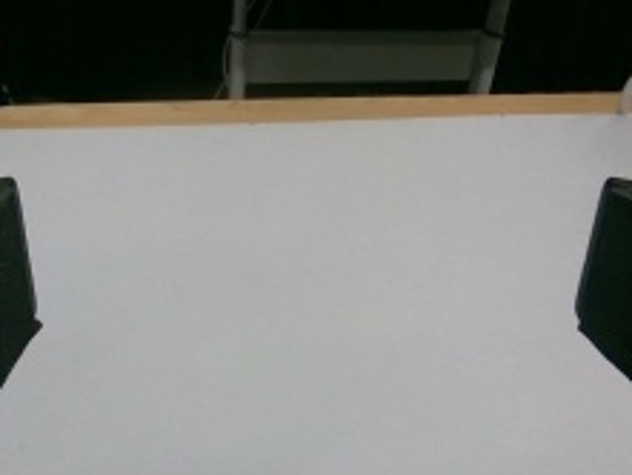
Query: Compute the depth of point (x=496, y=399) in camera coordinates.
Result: Relative to the camera, point (x=496, y=399) sits at a depth of 24.5cm.
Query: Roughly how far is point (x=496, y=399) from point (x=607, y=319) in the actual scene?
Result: The distance separating point (x=496, y=399) and point (x=607, y=319) is roughly 16.1cm.
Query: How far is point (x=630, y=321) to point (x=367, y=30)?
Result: The real-world distance between point (x=630, y=321) and point (x=367, y=30) is approximately 220.5cm.
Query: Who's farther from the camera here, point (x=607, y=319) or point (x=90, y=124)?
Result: Checking point (x=607, y=319) against point (x=90, y=124), the farther from the camera turns out to be point (x=90, y=124).
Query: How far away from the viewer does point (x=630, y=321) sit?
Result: Along the camera's viewing axis, point (x=630, y=321) is 9.0cm out.
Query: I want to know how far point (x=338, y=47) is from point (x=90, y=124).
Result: The distance from point (x=338, y=47) to point (x=90, y=124) is 160.0cm.
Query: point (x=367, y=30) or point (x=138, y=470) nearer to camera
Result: Measured from the camera, the closer of point (x=367, y=30) and point (x=138, y=470) is point (x=138, y=470).
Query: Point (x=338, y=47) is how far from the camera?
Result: The camera's distance to point (x=338, y=47) comes out to 197.2cm.
